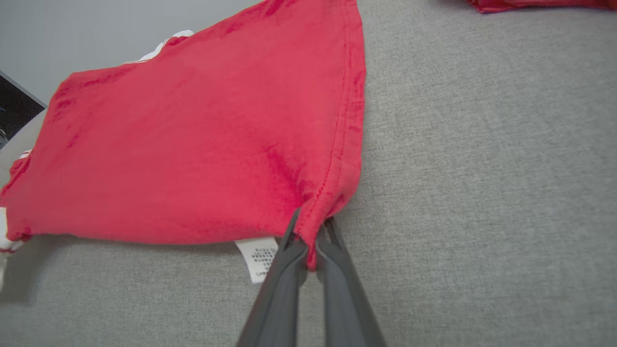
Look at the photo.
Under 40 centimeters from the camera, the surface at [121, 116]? Yes
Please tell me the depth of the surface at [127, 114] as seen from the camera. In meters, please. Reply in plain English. From where the picture was taken, the surface at [127, 114] is about 0.233 meters away.
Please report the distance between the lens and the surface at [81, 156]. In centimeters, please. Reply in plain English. Seen from the camera, the surface at [81, 156] lies at a depth of 21.9 centimeters.
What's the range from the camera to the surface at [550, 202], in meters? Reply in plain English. Looking through the camera, the surface at [550, 202] is about 0.103 meters away.
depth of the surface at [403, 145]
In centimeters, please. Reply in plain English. The camera is separated from the surface at [403, 145] by 14.1 centimeters.
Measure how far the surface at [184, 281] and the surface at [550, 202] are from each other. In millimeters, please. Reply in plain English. The actual distance between the surface at [184, 281] and the surface at [550, 202] is close to 195 millimeters.
